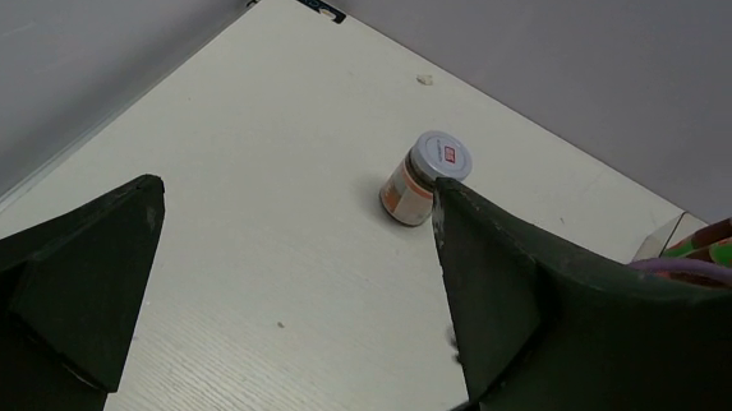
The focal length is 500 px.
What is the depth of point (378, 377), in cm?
43.3
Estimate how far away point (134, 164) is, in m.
0.493
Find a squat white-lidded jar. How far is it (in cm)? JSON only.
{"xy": [438, 155], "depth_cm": 50.0}
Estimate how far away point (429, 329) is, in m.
0.478
